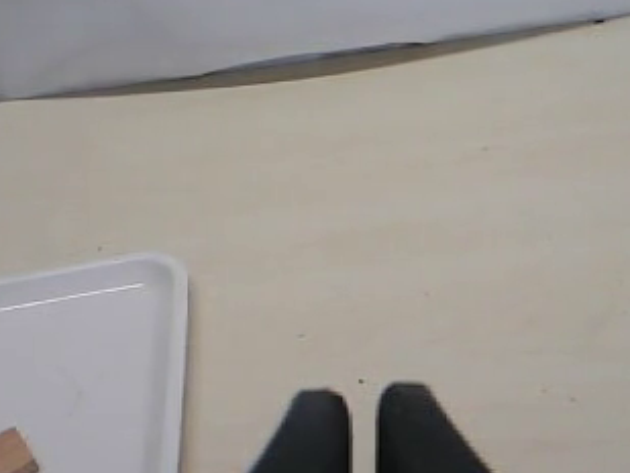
how far is the spot at (390, 208) from the spot at (571, 166) in real life
Round it. Answer: Looks like 10 cm.
What's the camera depth reading for the spot at (571, 166)? Round it. Answer: Somewhere near 51 cm.
How big is the depth gap between the spot at (5, 349) and the spot at (312, 408)? Round it. Answer: Close to 33 cm.
